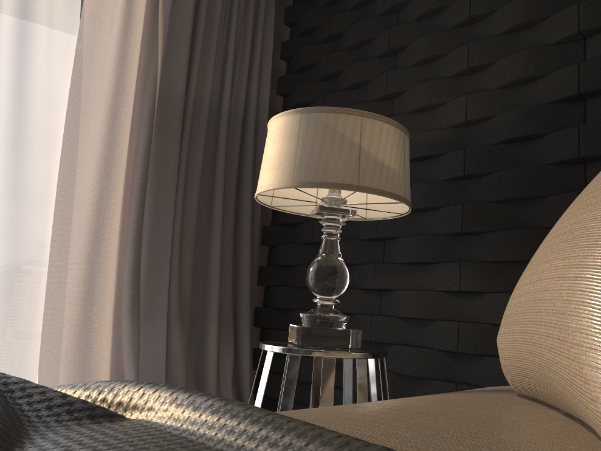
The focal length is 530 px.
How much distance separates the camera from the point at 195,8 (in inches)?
105

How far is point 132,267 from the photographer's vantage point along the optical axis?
2.20 m

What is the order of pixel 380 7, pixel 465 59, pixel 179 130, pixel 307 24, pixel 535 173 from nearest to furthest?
pixel 535 173 → pixel 465 59 → pixel 380 7 → pixel 179 130 → pixel 307 24

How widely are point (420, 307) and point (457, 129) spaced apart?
65 cm

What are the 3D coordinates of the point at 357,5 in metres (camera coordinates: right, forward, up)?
(0.26, 2.44, 1.01)

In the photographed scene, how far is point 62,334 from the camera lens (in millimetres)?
2123

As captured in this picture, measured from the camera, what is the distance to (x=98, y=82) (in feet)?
7.36

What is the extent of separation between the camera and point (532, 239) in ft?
5.13

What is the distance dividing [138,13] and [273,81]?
2.86 ft

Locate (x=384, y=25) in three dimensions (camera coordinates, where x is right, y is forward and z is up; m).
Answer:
(0.37, 2.29, 0.87)

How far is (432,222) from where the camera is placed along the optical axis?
192 cm

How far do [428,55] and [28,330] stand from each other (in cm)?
180

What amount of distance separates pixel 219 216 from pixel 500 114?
135 cm

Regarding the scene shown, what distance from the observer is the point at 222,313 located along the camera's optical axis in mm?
2531

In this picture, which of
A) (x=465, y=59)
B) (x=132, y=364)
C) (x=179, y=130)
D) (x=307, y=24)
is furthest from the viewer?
(x=307, y=24)

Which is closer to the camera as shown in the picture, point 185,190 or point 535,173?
point 535,173

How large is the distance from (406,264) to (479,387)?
0.52 metres

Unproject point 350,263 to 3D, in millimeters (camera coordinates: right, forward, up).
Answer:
(204, 2182, -156)

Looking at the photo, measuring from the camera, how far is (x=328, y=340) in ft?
4.75

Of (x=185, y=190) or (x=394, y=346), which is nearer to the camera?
(x=394, y=346)

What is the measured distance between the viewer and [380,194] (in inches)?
54.7

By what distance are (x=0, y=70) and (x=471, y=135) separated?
5.64 ft
